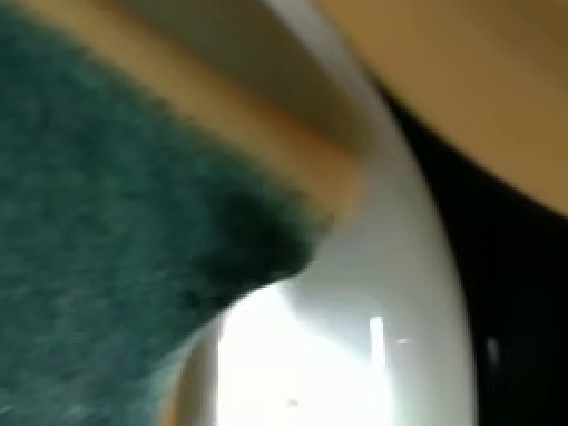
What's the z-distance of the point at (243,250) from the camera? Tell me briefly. 86 mm, roughly.
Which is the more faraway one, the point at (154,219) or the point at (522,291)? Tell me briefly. Probably the point at (522,291).
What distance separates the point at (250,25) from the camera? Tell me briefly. The point at (250,25) sits about 99 mm away.
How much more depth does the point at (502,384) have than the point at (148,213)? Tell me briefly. It's 28 mm deeper.
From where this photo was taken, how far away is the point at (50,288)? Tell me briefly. I'd estimate 91 mm.
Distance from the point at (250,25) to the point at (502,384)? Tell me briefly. My estimate is 68 mm.
